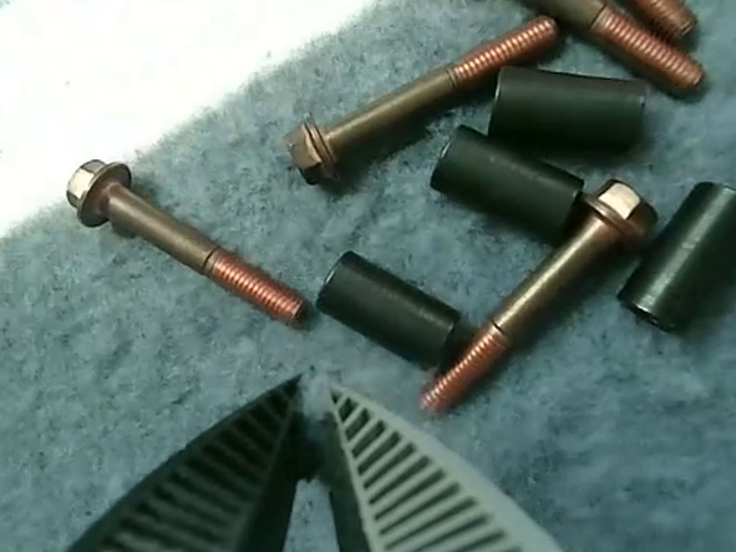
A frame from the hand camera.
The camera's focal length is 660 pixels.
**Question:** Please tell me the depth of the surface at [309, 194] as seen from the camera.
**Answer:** About 18.7 centimetres from the camera.

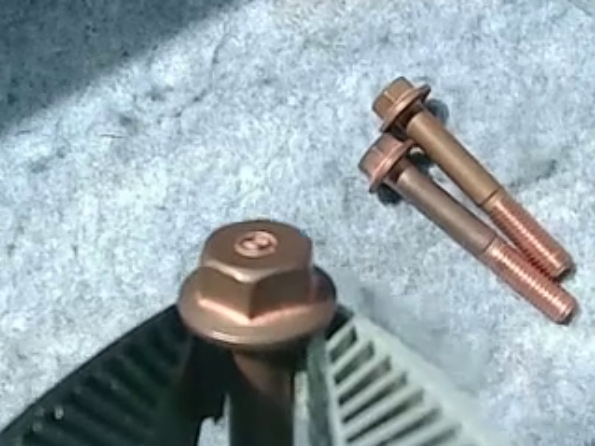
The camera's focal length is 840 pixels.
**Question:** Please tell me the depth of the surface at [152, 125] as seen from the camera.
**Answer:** About 28.0 centimetres from the camera.

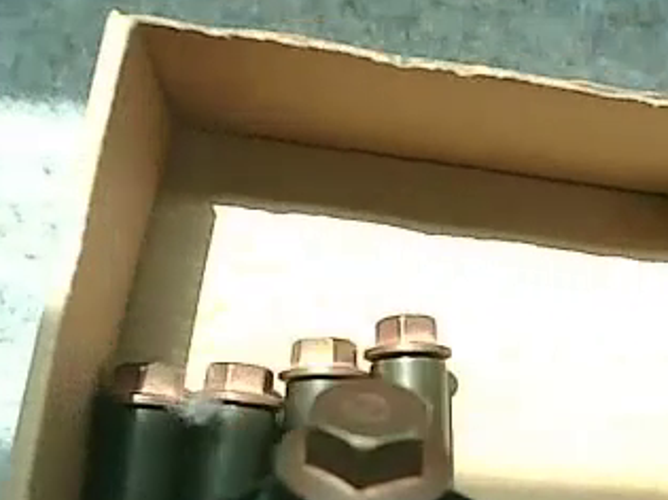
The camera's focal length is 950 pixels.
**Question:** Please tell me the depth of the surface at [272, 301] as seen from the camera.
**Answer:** About 23.2 centimetres from the camera.

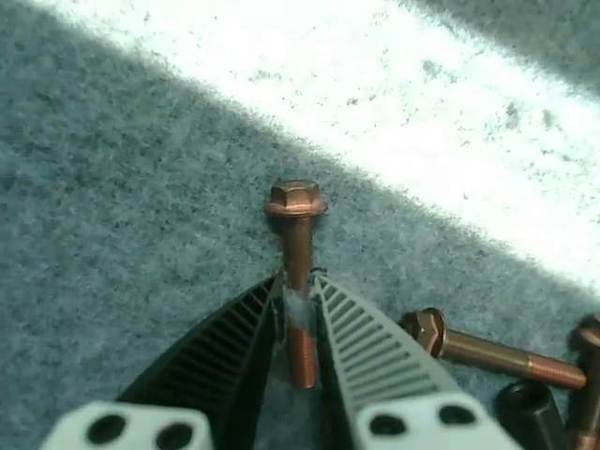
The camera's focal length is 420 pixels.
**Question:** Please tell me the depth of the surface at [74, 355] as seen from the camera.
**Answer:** About 14.7 centimetres from the camera.

